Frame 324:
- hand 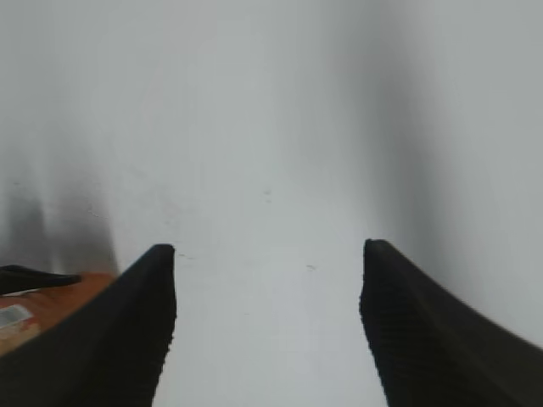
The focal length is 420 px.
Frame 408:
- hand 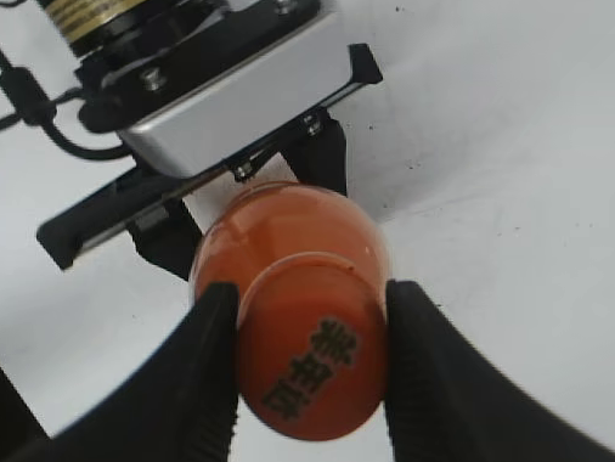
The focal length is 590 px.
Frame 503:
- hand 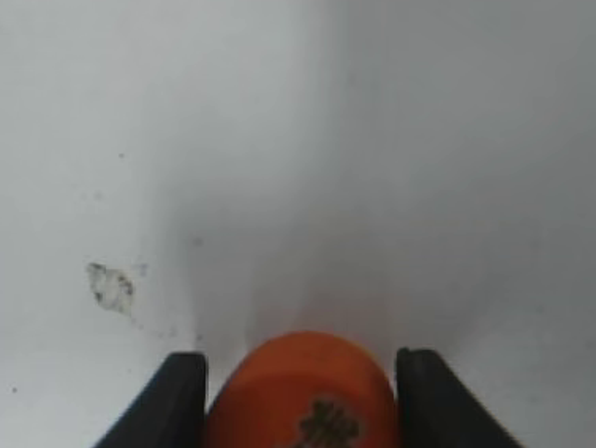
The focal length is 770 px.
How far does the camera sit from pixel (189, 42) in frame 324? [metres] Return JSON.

{"result_m": 0.418}

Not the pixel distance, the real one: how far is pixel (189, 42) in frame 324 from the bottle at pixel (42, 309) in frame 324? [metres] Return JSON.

{"result_m": 0.276}

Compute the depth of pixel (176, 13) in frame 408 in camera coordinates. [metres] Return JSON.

{"result_m": 0.221}

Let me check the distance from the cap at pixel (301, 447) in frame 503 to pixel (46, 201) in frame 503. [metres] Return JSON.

{"result_m": 0.059}

